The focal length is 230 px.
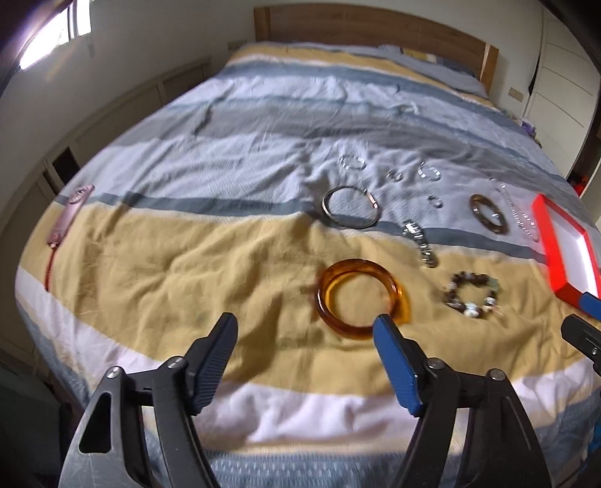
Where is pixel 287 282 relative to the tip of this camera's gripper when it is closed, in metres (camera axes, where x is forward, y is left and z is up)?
(0.075, 0.015, 0.011)

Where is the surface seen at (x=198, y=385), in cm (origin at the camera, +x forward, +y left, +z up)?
(6.3, 3.6, -4.4)

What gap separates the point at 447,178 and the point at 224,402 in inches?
16.43

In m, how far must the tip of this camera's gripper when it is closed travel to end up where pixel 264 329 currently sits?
0.068

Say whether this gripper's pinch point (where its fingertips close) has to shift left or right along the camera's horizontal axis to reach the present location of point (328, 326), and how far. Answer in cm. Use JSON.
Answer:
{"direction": "right", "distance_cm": 2.0}

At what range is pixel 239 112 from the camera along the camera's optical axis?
0.449m

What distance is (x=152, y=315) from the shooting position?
190 millimetres

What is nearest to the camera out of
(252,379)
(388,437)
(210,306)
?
(388,437)

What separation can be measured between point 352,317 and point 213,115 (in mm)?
536

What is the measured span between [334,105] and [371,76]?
0.569m

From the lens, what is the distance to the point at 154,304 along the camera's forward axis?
0.645ft

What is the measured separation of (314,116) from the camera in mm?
424

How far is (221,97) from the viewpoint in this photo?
0.539m

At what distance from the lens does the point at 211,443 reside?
0.129m

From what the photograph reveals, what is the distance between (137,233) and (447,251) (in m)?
0.379

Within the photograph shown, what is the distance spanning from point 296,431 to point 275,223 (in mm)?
194

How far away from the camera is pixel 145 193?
0.916 feet

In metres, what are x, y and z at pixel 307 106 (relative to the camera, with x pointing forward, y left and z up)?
(0.464, -0.006, 0.351)

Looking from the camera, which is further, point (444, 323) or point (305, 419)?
point (444, 323)

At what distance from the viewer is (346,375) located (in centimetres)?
15.7

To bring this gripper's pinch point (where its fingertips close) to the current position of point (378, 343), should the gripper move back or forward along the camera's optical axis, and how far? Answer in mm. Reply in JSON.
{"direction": "back", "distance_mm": 26}

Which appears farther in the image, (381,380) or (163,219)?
(163,219)

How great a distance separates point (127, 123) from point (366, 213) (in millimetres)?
1432

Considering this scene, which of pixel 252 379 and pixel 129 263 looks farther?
pixel 129 263

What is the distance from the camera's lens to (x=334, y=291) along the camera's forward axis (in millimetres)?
201

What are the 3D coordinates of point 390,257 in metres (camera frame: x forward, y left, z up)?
(0.219, -0.085, -0.002)

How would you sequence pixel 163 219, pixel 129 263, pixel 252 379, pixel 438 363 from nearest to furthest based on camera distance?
pixel 438 363, pixel 252 379, pixel 129 263, pixel 163 219
